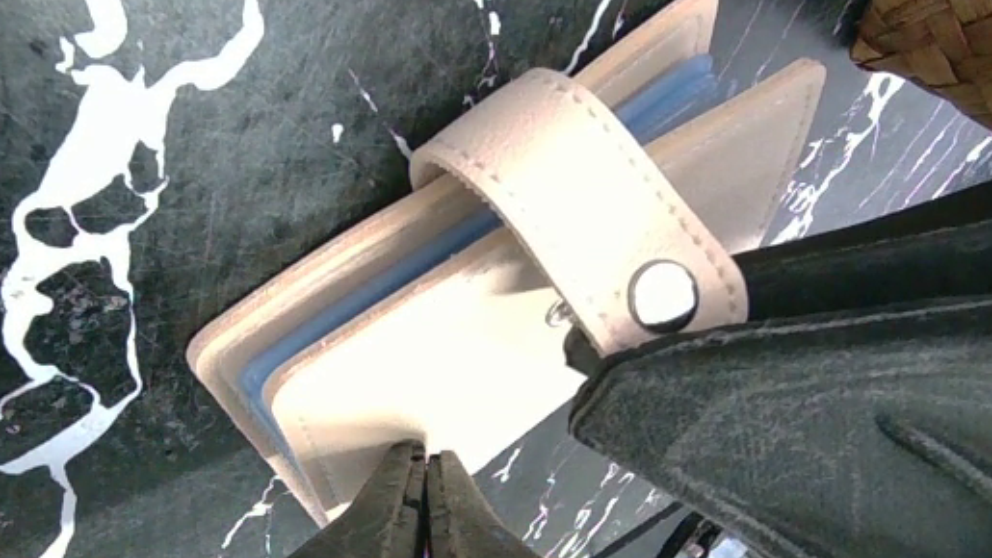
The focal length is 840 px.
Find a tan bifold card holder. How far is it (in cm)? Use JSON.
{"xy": [588, 193], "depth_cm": 10.9}
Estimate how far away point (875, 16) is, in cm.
18.3
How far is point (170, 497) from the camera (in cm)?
13.8
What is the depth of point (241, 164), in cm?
10.1
